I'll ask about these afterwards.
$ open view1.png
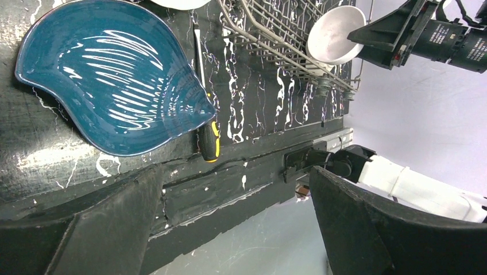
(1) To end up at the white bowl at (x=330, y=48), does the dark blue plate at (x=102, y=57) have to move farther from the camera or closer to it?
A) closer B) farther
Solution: B)
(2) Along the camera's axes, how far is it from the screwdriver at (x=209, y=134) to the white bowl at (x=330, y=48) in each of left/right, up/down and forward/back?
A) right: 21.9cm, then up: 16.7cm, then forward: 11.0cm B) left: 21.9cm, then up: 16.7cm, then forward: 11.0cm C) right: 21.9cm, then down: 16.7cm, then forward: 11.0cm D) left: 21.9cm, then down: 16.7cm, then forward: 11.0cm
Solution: A)
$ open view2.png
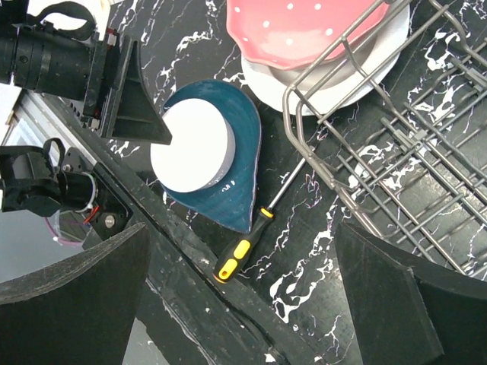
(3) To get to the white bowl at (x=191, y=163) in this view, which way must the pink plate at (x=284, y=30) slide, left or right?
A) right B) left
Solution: B)
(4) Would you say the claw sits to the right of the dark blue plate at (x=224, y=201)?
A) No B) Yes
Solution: B)
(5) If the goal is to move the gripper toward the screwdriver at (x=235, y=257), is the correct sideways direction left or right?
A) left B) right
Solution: A)
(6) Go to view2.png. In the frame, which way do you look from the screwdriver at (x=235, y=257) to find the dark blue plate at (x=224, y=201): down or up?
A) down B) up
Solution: B)
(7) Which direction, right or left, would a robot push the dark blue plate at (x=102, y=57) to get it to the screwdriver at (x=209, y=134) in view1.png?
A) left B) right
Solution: B)
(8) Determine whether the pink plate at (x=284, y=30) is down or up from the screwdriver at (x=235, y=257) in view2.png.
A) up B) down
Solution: A)
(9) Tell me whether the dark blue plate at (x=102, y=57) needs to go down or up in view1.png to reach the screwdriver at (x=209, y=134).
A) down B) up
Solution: A)
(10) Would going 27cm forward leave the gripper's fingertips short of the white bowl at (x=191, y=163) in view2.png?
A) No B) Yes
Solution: A)
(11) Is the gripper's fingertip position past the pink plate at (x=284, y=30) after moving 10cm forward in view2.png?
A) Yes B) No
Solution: B)
